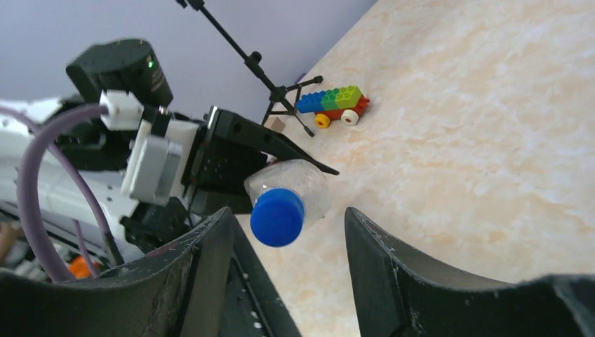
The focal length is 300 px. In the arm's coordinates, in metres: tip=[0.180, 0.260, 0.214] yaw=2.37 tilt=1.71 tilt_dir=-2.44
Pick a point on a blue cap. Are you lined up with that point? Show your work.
Blue cap: pixel (278, 212)
Where the gripper would land if lowered vertically: below the image
Gap right in the image ~ -0.014 m
Gap up in the image ~ 0.013 m
Image right, in the arm's axes = (cos(yaw), sin(yaw)) = (cos(2.37), sin(2.37)) = (-0.717, 0.697)
Image up, in the arm's axes = (-sin(yaw), cos(yaw)) = (-0.697, -0.717)
Move = gap right * image right + gap up * image up = -0.014 * (-0.717, 0.697) + 0.013 * (-0.697, -0.717) = (0.001, -0.019) m
Goal = tip + move = (0.180, 0.260) + (0.001, -0.019) = (0.181, 0.241) m
Length of the move = sqrt(0.001**2 + (-0.019)**2) = 0.019 m
Lined up (within 0.02 m)? 0.019 < 0.02, so yes
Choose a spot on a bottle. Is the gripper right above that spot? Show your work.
Bottle: pixel (283, 194)
Where the gripper would land if lowered vertically: below the image
Gap right in the image ~ -0.010 m
Gap up in the image ~ 0.023 m
Image right, in the arm's axes = (cos(yaw), sin(yaw)) = (cos(2.37), sin(2.37)) = (-0.717, 0.697)
Image up, in the arm's axes = (-sin(yaw), cos(yaw)) = (-0.697, -0.717)
Move = gap right * image right + gap up * image up = -0.010 * (-0.717, 0.697) + 0.023 * (-0.697, -0.717) = (-0.009, -0.023) m
Goal = tip + move = (0.180, 0.260) + (-0.009, -0.023) = (0.171, 0.237) m
Length of the move = sqrt((-0.009)**2 + (-0.023)**2) = 0.025 m
Lined up (within 0.02 m)? 0.025 >= 0.02, so no
